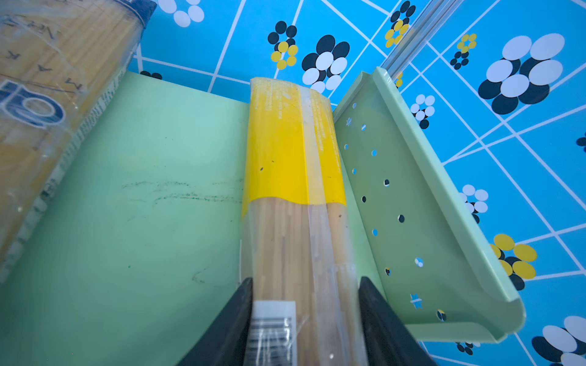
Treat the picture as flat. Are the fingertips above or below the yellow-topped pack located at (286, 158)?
below

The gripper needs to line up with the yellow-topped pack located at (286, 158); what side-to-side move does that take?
left 0.010 m

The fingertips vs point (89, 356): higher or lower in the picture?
higher

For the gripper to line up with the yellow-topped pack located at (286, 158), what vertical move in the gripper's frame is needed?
up 0.039 m

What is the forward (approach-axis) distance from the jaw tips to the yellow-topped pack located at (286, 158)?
0.053 m

